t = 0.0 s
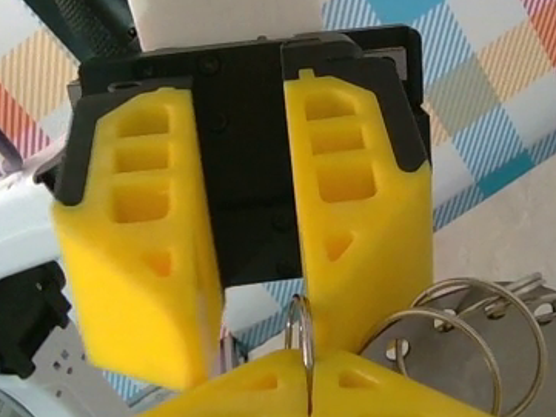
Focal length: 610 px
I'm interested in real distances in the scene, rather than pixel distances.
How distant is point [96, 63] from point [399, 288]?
9.8 centimeters
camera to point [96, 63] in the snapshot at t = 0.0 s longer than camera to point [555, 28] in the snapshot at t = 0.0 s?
no
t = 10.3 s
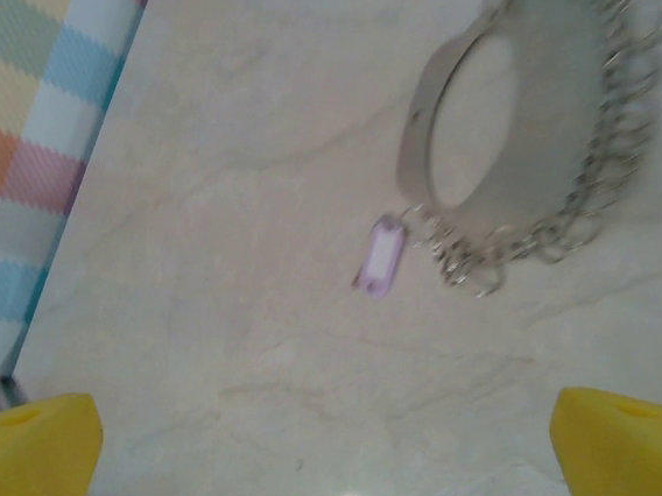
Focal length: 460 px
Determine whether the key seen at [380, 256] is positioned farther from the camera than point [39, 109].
no
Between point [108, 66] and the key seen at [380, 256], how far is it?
61.3 centimeters
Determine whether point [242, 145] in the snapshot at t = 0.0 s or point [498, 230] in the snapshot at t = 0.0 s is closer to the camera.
point [242, 145] in the snapshot at t = 0.0 s
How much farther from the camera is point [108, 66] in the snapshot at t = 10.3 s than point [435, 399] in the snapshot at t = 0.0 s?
61.1 centimeters
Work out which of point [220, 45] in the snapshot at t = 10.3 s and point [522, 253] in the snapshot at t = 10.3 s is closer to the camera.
point [522, 253] in the snapshot at t = 10.3 s
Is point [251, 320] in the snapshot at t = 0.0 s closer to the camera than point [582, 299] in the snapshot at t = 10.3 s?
no
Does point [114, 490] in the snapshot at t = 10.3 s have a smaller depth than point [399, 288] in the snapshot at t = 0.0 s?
no
